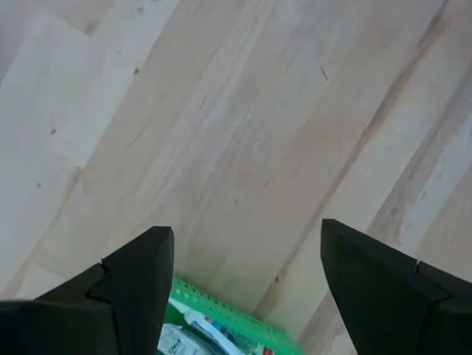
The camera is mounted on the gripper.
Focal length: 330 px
Q: Along the approach axis only, how far from the fingertips to the green tray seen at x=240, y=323? (in centimetres) Answer in JSON.
A: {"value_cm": 10.2}
